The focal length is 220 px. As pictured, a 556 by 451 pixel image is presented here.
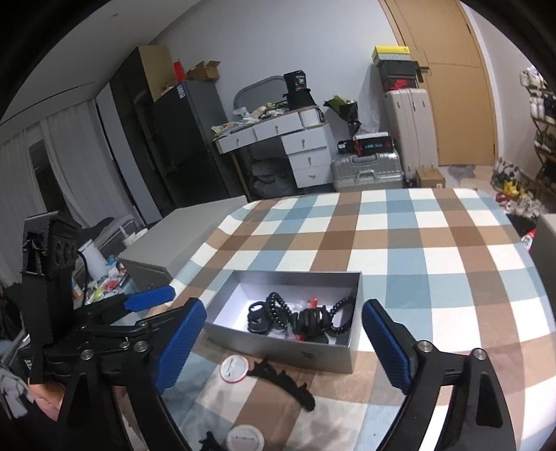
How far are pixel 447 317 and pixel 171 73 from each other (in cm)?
286.1

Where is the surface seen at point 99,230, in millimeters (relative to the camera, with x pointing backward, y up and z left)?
(-1478, -9, 1634)

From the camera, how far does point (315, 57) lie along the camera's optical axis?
4.941 ft

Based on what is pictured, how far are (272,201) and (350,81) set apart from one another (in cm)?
162.6

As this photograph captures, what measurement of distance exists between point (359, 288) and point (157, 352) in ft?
0.626

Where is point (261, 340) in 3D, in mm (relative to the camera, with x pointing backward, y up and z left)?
(-191, -112, 17)

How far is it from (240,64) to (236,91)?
1.018ft

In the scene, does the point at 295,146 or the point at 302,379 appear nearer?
the point at 302,379

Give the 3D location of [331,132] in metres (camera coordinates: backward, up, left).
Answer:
(-1.792, 0.854, -0.477)

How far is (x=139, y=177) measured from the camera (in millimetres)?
2423

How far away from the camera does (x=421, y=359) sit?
0.055 metres

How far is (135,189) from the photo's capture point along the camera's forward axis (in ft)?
8.425

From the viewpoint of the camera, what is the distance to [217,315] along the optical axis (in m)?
0.263

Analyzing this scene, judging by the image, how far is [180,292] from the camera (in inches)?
16.01

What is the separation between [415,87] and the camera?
42.53 inches

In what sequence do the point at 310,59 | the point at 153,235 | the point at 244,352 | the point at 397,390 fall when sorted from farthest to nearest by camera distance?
the point at 310,59
the point at 153,235
the point at 244,352
the point at 397,390

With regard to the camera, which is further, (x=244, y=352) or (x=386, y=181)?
(x=386, y=181)

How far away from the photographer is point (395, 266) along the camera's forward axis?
28.8 cm

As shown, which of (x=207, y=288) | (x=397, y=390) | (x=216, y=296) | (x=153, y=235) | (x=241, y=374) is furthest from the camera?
(x=153, y=235)

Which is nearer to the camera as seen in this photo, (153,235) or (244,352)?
(244,352)

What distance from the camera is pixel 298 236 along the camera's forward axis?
1.491 ft

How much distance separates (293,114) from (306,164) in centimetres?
41.3

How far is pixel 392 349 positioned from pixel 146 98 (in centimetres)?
277.5
